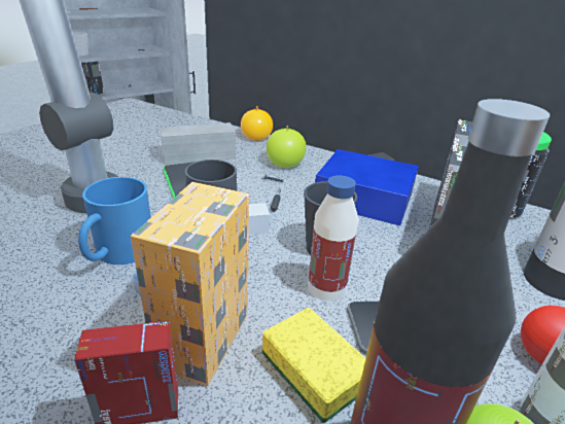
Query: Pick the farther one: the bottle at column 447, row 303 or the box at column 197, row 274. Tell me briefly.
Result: Farther: the box
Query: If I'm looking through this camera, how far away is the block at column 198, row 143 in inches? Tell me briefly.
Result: Maybe 31.7 in.
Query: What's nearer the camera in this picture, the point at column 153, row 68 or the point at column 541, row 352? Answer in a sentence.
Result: The point at column 541, row 352 is closest.
